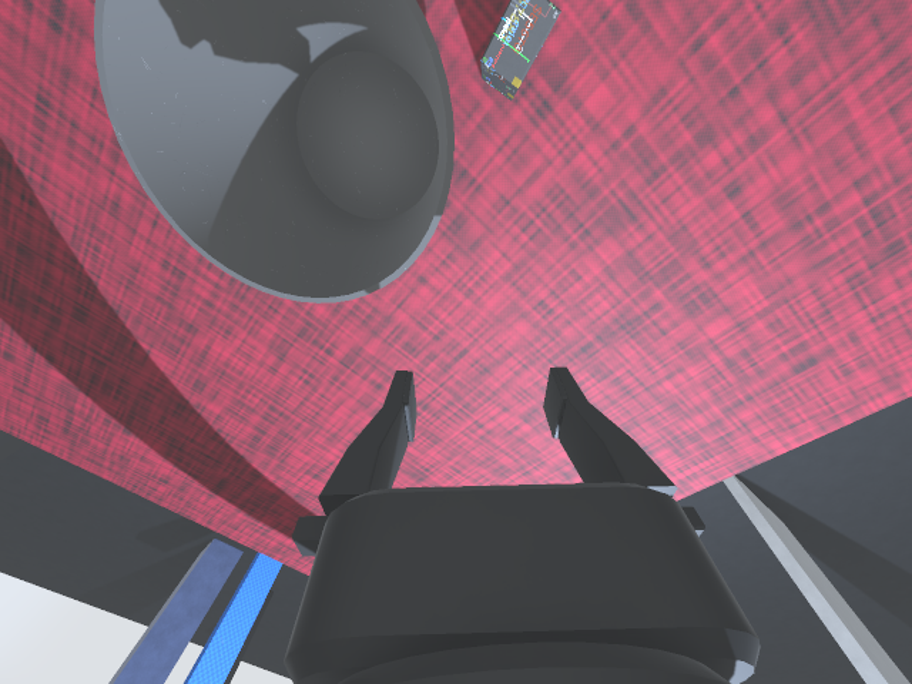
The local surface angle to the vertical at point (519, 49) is 90°.
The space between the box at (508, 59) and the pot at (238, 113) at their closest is 2.3 centimetres.
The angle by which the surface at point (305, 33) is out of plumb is 9°.
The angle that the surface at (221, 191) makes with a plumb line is 9°.
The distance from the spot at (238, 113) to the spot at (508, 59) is 13.9 centimetres.
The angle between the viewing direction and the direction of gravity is 30°.
